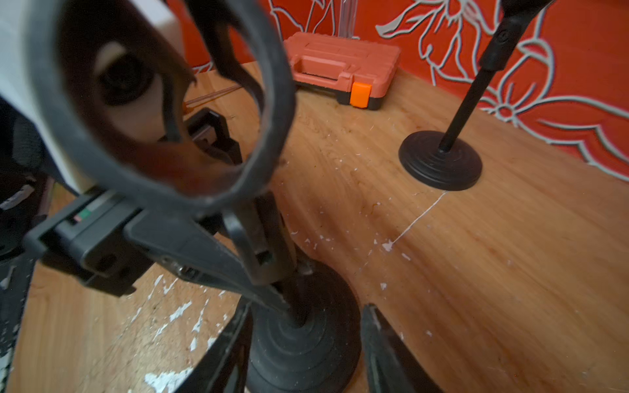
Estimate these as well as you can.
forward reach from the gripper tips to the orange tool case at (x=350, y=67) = 0.416 m
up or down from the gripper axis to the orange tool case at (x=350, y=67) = up
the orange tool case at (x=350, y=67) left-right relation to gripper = right
